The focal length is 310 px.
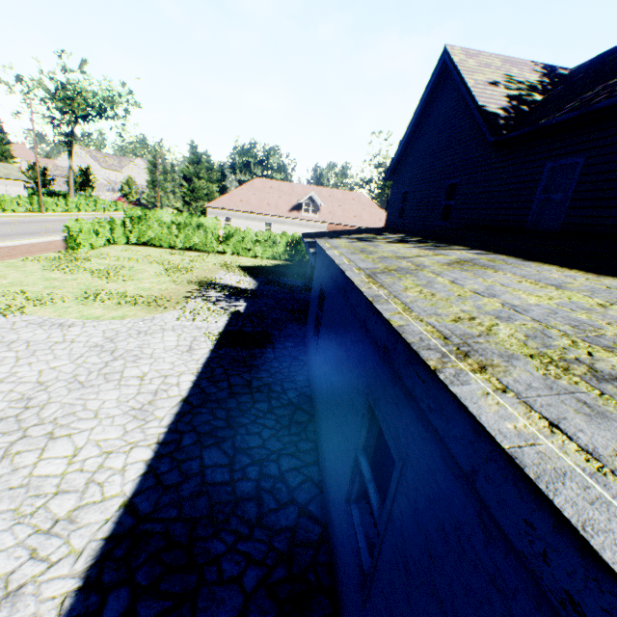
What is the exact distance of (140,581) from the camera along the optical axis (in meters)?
3.47

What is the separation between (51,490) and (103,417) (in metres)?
1.59

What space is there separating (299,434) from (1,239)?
2536cm

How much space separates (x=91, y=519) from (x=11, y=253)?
58.3ft

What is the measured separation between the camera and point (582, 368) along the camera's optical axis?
1.57m

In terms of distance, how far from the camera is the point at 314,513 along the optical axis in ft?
14.9

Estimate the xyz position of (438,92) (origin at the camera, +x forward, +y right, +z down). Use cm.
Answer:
(1376, 578, -965)

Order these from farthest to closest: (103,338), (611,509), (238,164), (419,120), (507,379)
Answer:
(238,164) > (419,120) > (103,338) > (507,379) > (611,509)

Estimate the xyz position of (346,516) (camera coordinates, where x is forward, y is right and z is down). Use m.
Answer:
(3.46, 0.43, 2.33)

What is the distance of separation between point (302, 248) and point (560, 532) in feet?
84.8

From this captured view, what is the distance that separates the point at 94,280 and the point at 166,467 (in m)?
12.6

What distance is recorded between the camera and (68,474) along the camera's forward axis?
462cm

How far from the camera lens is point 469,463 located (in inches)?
56.7

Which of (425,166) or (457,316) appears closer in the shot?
(457,316)

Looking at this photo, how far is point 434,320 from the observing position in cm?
234

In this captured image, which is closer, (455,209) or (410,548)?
(410,548)

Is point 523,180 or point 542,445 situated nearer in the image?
point 542,445

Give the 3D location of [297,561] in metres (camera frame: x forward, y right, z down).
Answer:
(3.89, -0.14, 3.19)

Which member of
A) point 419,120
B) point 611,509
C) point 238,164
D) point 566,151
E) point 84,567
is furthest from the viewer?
point 238,164

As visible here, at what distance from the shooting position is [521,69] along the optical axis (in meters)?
12.1

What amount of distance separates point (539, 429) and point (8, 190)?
204 ft

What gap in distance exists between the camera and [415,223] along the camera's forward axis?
1475cm

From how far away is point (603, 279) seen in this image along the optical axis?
3104mm
